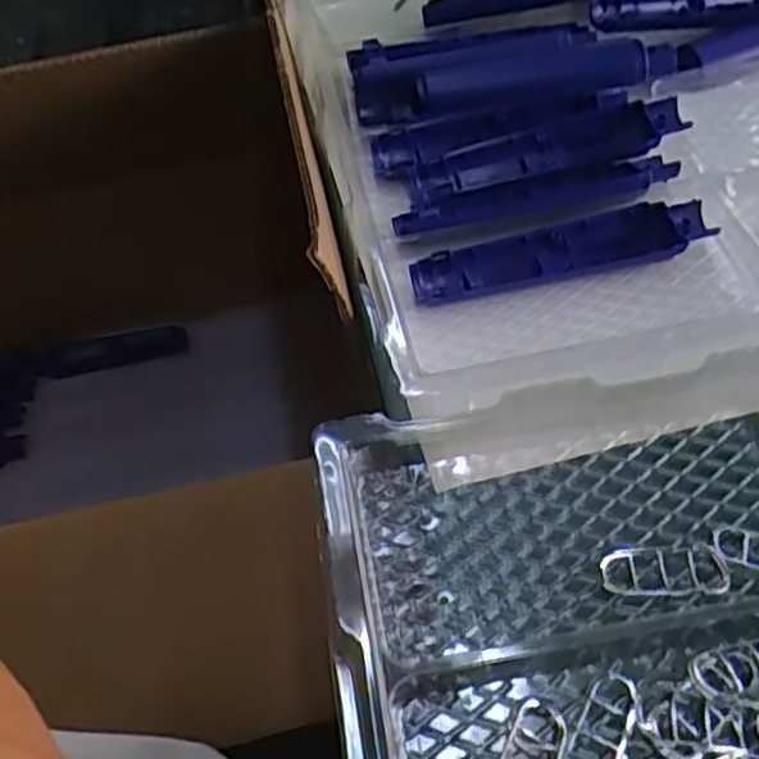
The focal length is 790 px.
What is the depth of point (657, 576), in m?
0.336
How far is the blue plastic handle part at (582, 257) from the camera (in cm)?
45.1
